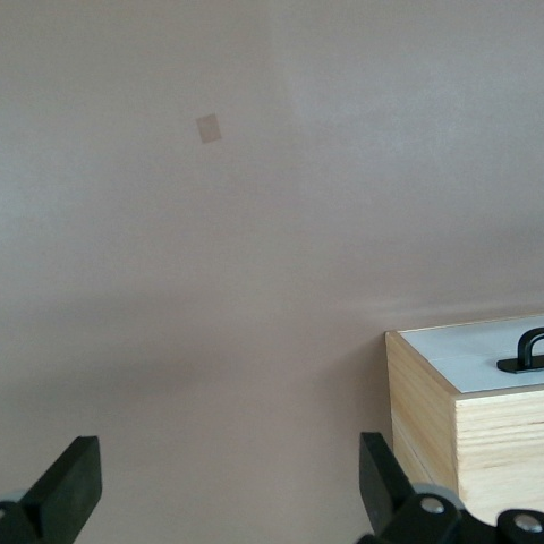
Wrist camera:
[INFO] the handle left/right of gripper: right
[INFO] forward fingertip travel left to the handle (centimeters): 23.2
